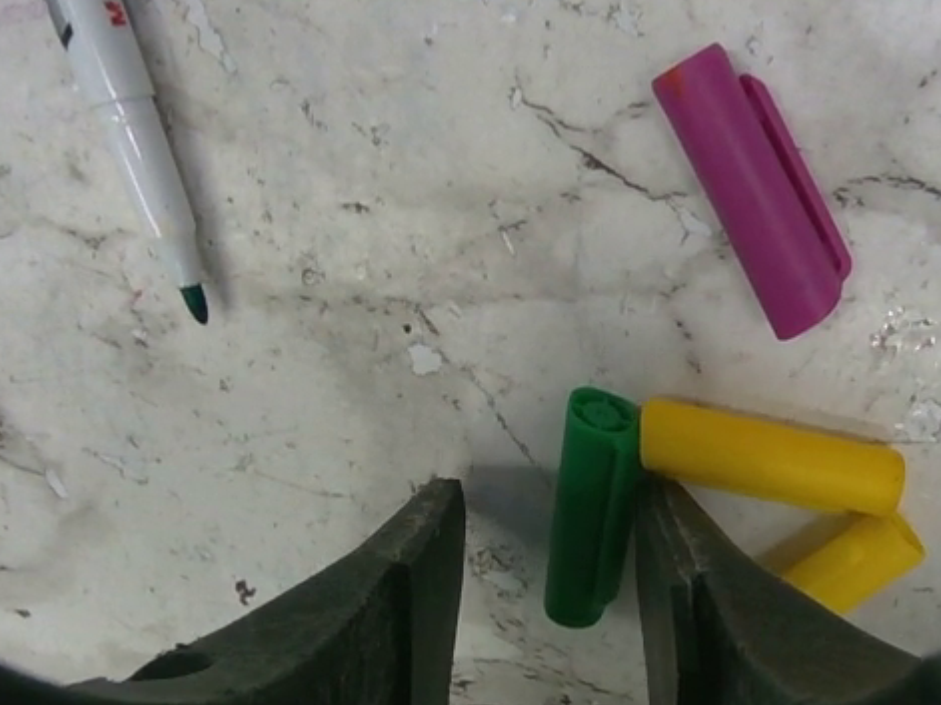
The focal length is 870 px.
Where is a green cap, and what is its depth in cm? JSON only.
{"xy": [600, 470], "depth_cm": 13.9}
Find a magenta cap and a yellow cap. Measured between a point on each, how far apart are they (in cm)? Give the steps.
Magenta cap: at (718, 104), depth ~ 11.7 cm
Yellow cap: at (852, 566), depth ~ 14.2 cm
Offset across the image ~ 7.2 cm
Depth offset = 14.2 - 11.7 = 2.5 cm
Distance = sqrt(offset across the image**2 + depth offset**2) = sqrt(7.2**2 + 2.5**2) = 7.6 cm
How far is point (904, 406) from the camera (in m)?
0.139
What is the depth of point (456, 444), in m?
0.152
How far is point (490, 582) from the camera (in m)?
0.163
